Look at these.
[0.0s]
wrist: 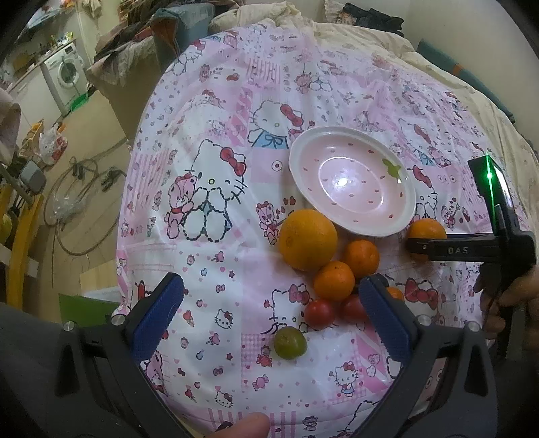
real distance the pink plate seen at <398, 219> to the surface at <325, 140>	16.4 centimetres
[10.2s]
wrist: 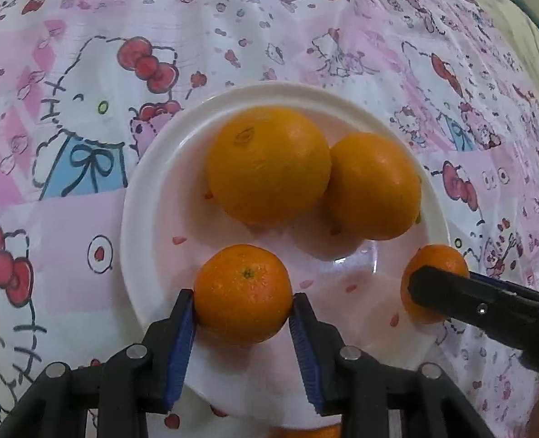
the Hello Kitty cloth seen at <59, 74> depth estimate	13.2 centimetres
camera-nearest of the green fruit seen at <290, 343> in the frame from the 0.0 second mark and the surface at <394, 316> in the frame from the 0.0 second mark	the surface at <394, 316> in the frame from the 0.0 second mark
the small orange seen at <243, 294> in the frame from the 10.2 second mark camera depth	10.0 centimetres
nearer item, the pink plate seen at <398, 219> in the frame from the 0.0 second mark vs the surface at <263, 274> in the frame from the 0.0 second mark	the surface at <263, 274> in the frame from the 0.0 second mark
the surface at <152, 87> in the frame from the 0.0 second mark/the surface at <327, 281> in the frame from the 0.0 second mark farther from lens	the surface at <152, 87> in the frame from the 0.0 second mark
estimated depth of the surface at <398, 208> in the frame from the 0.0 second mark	25.9 centimetres
